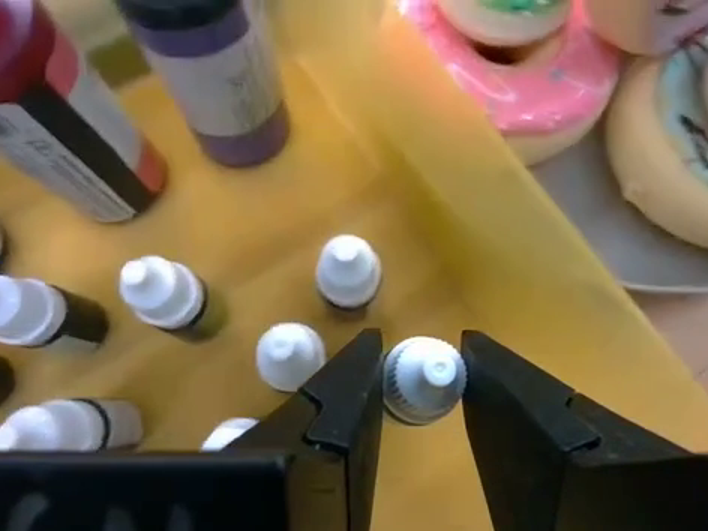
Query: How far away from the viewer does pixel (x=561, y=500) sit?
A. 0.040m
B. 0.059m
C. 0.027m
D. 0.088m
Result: B
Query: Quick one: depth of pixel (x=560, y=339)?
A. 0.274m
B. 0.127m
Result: B
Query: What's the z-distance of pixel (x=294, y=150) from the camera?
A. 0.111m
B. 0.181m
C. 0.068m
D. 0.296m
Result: B
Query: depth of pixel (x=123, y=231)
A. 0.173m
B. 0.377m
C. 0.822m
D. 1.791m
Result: A
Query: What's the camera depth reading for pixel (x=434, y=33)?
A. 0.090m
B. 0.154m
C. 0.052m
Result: B
